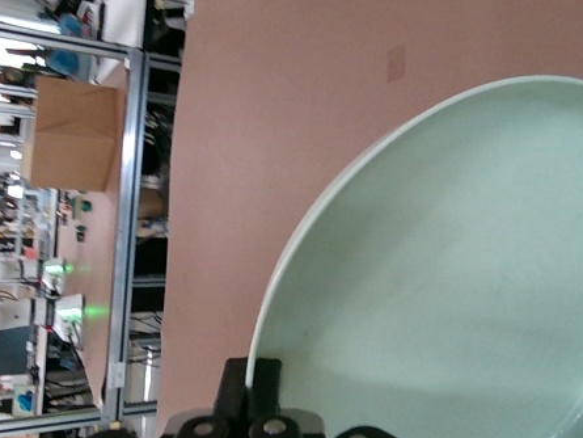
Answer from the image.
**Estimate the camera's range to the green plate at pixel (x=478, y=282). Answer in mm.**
182 mm

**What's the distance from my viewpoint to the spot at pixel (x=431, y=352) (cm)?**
18.4 cm

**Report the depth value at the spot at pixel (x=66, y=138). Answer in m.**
1.524 m

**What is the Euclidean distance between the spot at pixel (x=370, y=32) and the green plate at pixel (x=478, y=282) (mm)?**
341 mm

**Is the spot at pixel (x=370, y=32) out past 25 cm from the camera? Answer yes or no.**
Yes

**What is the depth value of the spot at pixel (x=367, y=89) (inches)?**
18.2 in

